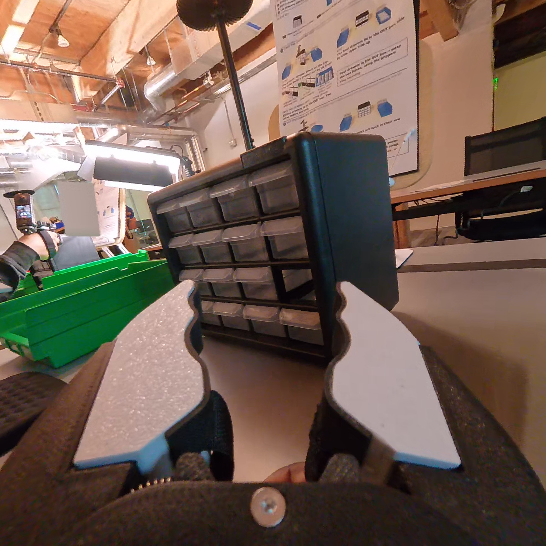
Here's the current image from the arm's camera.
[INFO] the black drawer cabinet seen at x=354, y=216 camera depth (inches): 11.5
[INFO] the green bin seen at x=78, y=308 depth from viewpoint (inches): 18.0
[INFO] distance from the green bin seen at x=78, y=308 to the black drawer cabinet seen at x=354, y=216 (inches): 17.1
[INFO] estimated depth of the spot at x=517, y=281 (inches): 16.0
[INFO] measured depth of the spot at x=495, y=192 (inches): 60.9
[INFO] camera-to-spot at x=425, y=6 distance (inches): 174.8
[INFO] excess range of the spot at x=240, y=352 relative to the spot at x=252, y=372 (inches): 2.1
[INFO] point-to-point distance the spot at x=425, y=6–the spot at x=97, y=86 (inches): 186.2
